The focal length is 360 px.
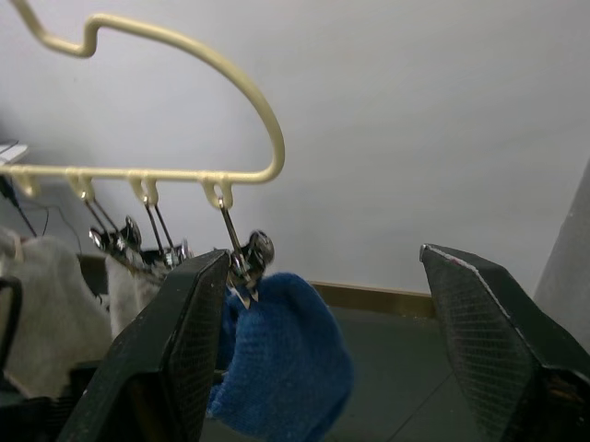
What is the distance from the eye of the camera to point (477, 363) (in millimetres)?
75

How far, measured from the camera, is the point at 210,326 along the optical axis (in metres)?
0.09

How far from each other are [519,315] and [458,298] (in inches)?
0.72

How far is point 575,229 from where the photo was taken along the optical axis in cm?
73.3

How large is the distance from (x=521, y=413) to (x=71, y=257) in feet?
1.07

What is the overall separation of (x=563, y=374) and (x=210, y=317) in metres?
0.07

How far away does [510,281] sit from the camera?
7.6cm

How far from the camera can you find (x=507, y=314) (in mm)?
67

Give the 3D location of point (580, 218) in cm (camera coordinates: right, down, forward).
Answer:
(58.4, -0.7, 71.8)

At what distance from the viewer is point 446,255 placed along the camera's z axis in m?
0.09

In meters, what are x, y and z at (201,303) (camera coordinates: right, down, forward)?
(-0.020, 0.018, 0.079)

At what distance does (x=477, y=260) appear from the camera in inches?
3.36

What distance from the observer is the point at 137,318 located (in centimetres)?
7.1

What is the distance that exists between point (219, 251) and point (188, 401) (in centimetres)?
4.4

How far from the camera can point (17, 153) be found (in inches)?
36.17

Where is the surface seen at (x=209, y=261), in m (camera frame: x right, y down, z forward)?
(-0.021, 0.010, 0.093)
